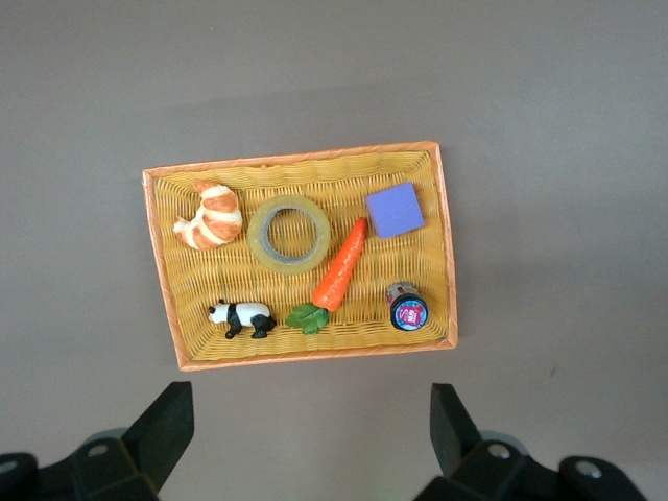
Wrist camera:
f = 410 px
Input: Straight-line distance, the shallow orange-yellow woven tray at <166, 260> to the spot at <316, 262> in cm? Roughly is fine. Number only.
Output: 21
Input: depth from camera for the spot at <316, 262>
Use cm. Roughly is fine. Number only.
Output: 56
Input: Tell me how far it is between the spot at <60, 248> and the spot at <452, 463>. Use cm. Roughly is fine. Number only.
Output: 67
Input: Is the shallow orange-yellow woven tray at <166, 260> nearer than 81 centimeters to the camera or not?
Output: yep
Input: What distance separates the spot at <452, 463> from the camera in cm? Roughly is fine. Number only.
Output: 12
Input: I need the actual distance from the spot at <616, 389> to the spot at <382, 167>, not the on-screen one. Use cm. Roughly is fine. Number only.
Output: 51
